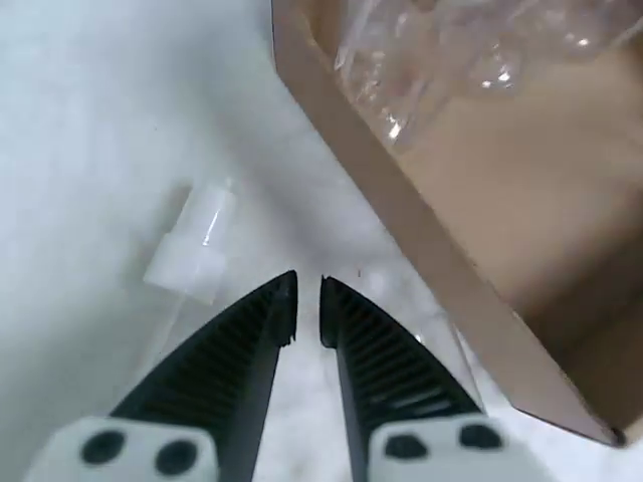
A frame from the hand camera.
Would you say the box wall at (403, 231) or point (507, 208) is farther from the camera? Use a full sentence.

When the box wall at (403, 231) and point (507, 208) are compared by camera distance, the farther is point (507, 208).

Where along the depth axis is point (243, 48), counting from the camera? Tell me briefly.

In camera coordinates, point (243, 48) has a depth of 7.8in.

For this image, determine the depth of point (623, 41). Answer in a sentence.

The distance from the camera to point (623, 41) comes out to 8.4in.

